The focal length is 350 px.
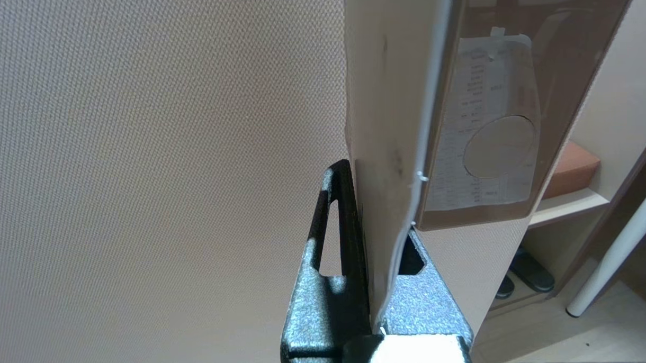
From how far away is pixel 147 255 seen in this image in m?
0.171

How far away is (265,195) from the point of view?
162mm

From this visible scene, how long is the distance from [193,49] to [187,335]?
0.176 metres

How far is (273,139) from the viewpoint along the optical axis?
14.7 centimetres

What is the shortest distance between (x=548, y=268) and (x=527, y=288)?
0.307 ft

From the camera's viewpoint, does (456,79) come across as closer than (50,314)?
Yes

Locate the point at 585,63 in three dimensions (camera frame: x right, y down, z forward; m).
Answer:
(0.105, -0.048, 0.136)

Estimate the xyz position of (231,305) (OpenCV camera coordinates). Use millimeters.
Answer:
(-55, 75, 204)

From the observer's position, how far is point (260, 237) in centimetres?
17.7

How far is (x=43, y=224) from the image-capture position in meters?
0.157

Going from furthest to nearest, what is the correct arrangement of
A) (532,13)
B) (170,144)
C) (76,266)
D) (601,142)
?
1. (601,142)
2. (76,266)
3. (170,144)
4. (532,13)

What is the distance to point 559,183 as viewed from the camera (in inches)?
31.42

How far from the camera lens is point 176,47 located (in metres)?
0.126

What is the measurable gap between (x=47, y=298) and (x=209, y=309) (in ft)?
0.271

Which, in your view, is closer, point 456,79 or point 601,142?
point 456,79

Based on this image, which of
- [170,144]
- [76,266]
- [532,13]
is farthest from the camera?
[76,266]

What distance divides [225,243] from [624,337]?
4.243ft

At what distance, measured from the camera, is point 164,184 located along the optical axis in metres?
0.150

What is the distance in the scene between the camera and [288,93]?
138 millimetres

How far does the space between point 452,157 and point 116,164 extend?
0.486 ft

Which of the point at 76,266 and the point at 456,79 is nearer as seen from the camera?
the point at 456,79

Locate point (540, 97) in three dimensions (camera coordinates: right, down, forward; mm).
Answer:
(91, -35, 143)

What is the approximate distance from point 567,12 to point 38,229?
239mm
